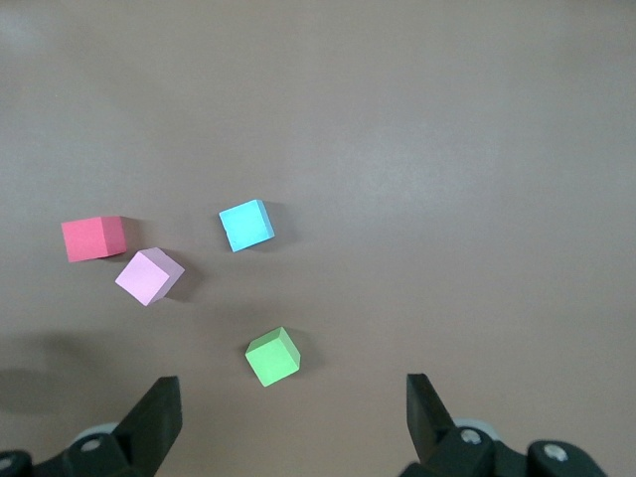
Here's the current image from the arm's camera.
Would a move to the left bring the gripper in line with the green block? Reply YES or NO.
YES

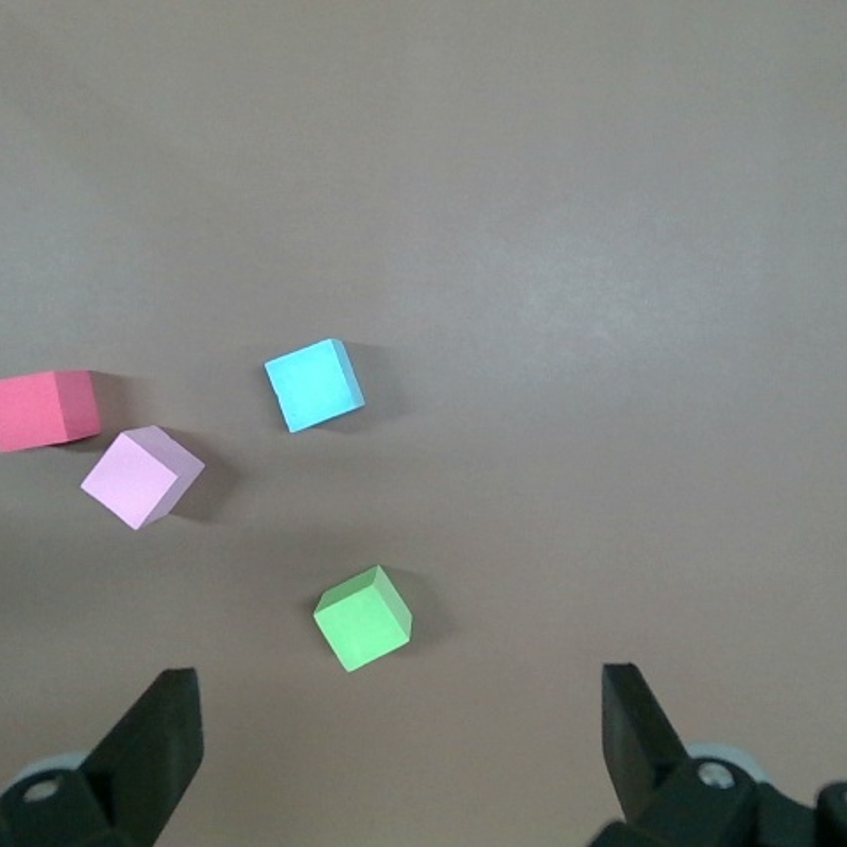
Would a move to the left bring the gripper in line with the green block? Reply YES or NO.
YES

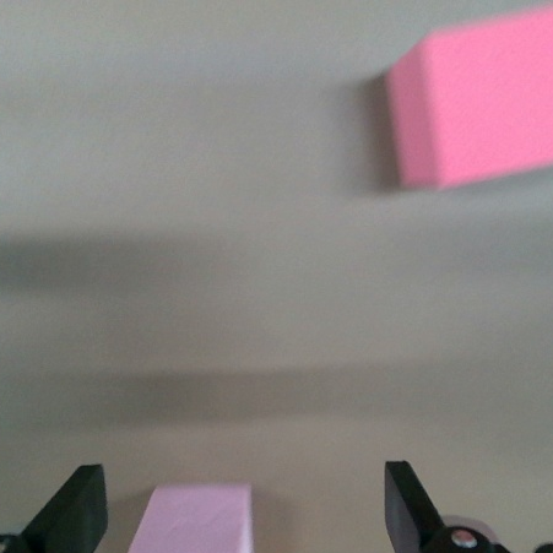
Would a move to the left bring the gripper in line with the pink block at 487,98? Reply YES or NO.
NO

